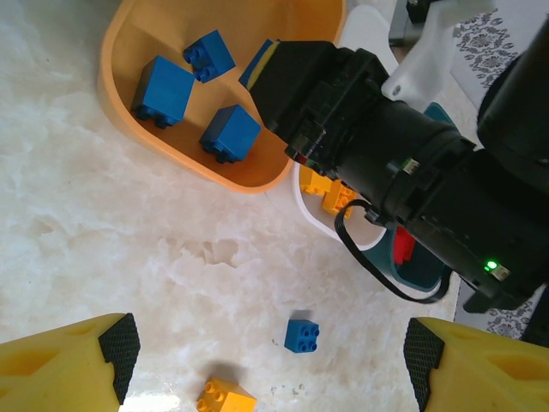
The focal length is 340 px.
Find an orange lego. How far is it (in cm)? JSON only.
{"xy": [221, 396], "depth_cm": 30.2}
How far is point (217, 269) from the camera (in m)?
0.33
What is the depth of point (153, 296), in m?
0.29
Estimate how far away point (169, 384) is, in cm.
29.9
